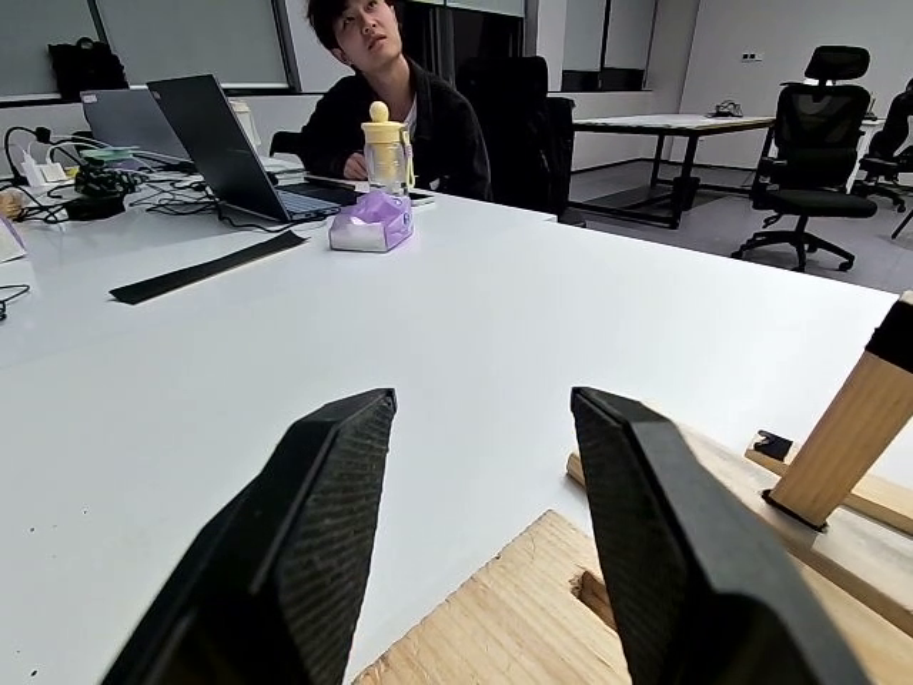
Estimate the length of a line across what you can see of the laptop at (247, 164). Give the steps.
Real span ≈ 37.9 cm
Edges: (149, 84), (315, 219)
Apparent span = √((315 - 149)² + (219 - 84)²) = 214 px
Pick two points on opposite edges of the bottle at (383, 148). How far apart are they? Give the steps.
Real span ≈ 8.2 cm
Edges: (366, 150), (410, 146)
Apparent span = √((410 - 366)² + (150 - 146)²) = 44 px
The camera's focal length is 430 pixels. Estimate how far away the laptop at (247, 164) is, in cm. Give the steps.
Distance = focal length · real span / apparent span = 430 · 37.9 / 214 = 76.2 cm
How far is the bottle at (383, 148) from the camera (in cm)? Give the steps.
Distance = focal length · real span / apparent span = 430 · 8.2 / 44 = 80.1 cm
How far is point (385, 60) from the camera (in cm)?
101.3
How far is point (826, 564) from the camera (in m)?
0.198
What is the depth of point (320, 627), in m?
0.062
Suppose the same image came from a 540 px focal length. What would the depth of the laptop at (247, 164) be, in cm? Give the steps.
Distance = focal length · real span / apparent span = 540 · 37.9 / 214 = 95.6 cm
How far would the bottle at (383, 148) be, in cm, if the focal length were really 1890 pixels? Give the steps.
Distance = focal length · real span / apparent span = 1890 · 8.2 / 44 = 352.2 cm
